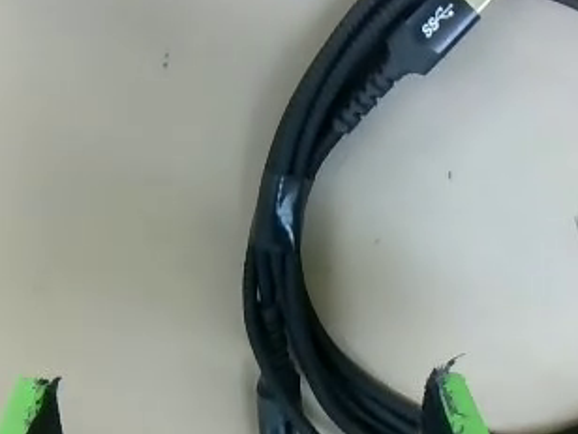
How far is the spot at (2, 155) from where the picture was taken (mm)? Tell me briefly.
From the lens, the spot at (2, 155) is about 179 mm away.

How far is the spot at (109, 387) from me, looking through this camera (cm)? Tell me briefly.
The spot at (109, 387) sits 20.0 cm from the camera.

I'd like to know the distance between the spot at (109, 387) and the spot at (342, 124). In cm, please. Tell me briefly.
The spot at (109, 387) and the spot at (342, 124) sit about 10.6 cm from each other.

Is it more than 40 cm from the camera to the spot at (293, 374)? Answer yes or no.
no

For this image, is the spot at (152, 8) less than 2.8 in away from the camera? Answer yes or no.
no

